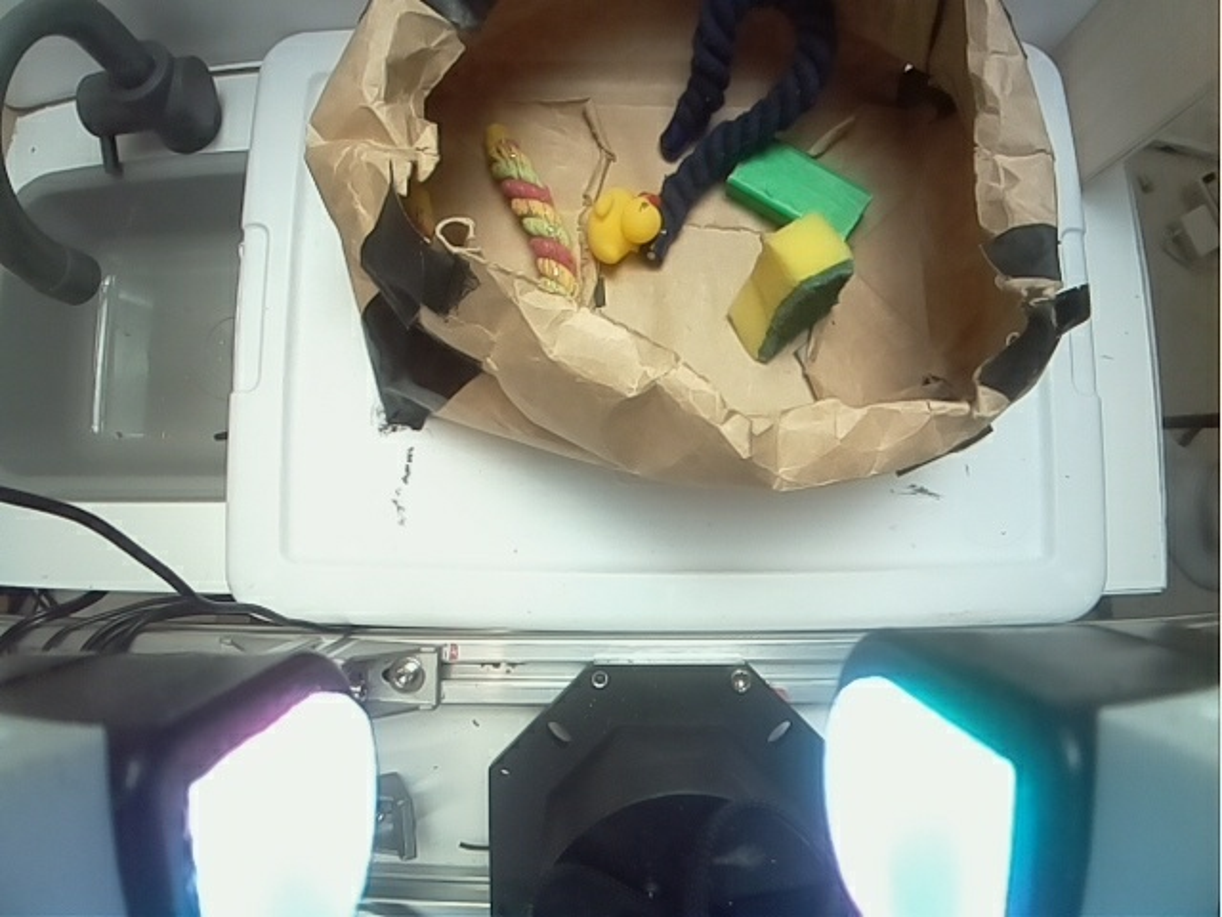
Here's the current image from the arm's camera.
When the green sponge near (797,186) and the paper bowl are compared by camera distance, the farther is the green sponge.
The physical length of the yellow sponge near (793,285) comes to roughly 6.4 centimetres.
